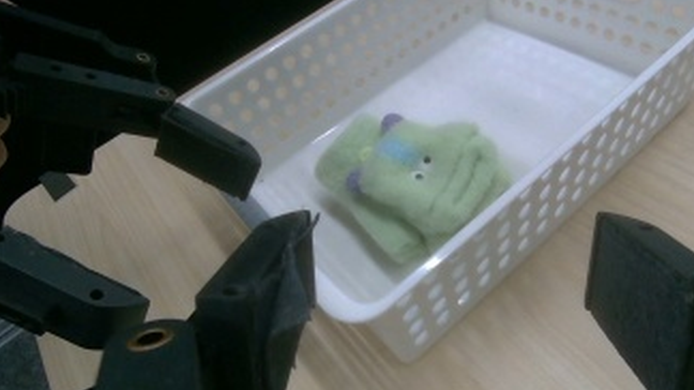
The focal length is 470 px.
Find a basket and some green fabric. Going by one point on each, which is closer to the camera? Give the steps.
Basket: at (468, 39), depth: about 40.5 cm
Green fabric: at (414, 174), depth: about 27.2 cm
Depths: 27.2 < 40.5
Closer to the camera: green fabric
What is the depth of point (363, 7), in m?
0.34
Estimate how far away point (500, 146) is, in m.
0.33
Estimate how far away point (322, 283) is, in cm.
19.1
